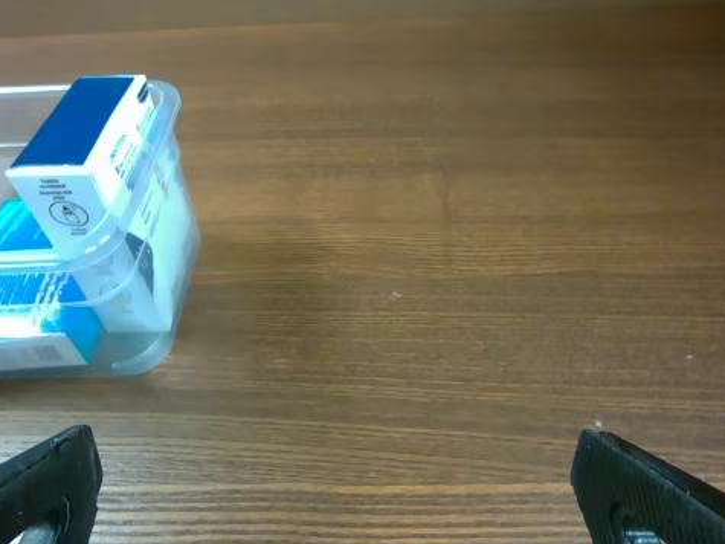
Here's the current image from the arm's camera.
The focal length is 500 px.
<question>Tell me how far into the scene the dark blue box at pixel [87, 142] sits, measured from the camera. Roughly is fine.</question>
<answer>I'd say 20 cm.</answer>
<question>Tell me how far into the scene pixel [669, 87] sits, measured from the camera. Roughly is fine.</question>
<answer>I'd say 44 cm.</answer>
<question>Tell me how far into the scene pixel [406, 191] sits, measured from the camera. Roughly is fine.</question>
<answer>I'd say 35 cm.</answer>
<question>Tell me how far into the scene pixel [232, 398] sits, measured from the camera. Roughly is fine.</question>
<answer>I'd say 25 cm.</answer>
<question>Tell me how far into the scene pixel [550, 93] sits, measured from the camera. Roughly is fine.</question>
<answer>I'd say 43 cm.</answer>
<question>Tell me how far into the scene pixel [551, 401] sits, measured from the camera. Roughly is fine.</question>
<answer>I'd say 24 cm.</answer>
